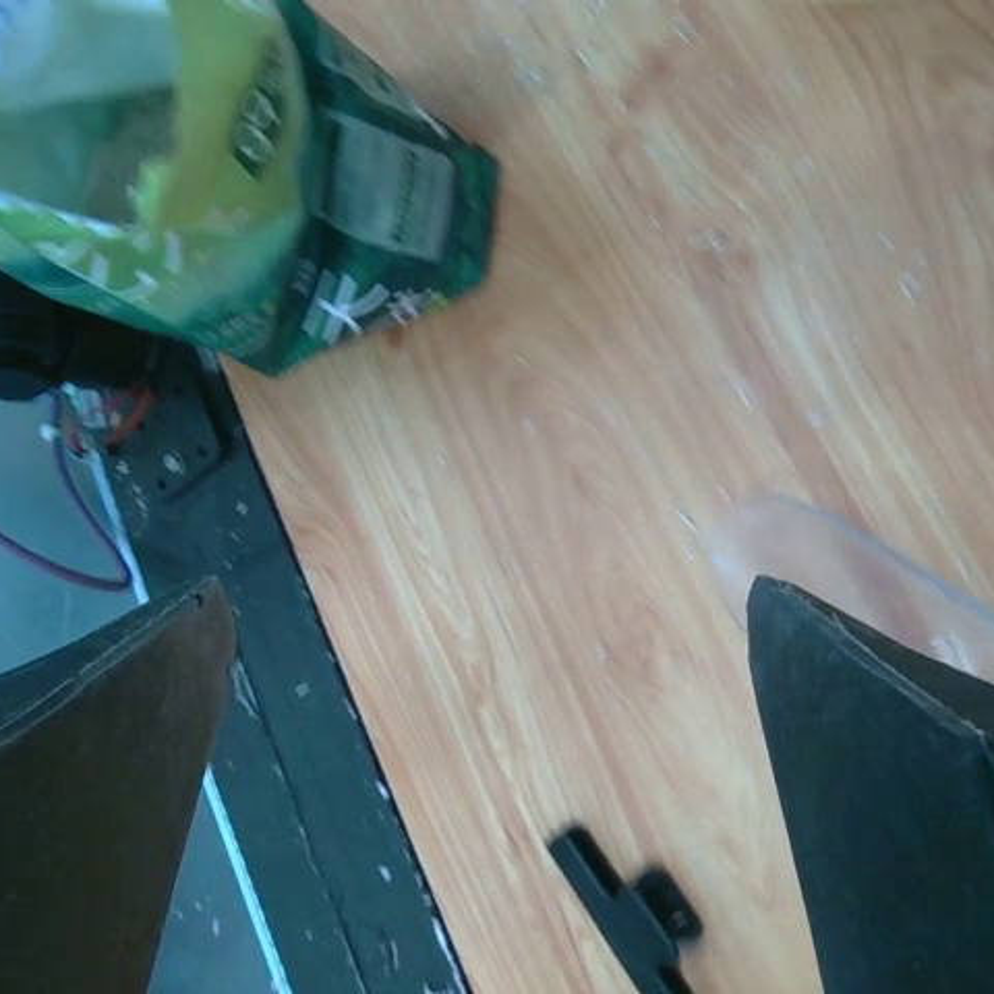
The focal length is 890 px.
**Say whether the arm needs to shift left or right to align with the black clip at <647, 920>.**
Right

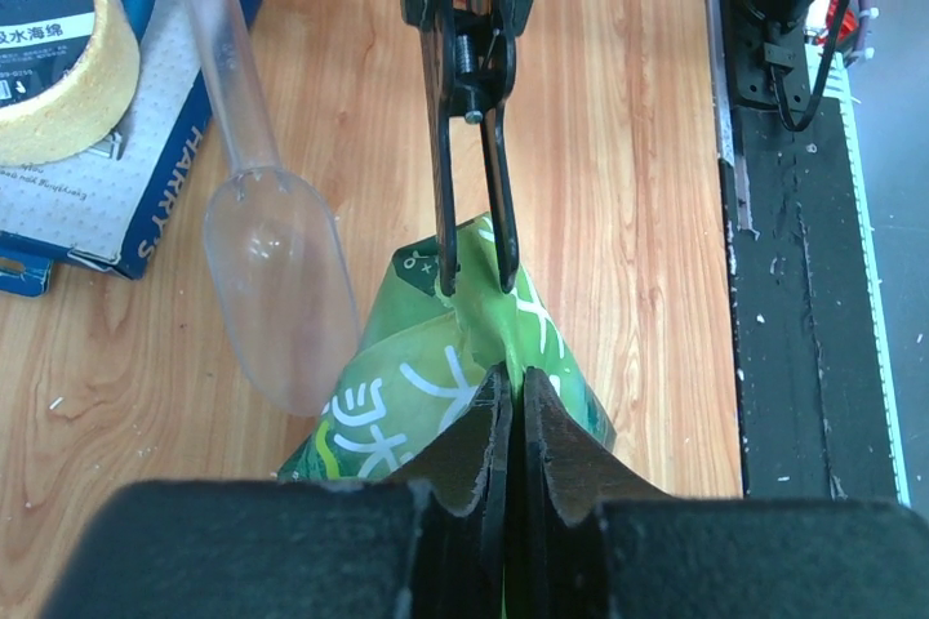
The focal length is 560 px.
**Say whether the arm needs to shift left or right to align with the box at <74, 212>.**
Left

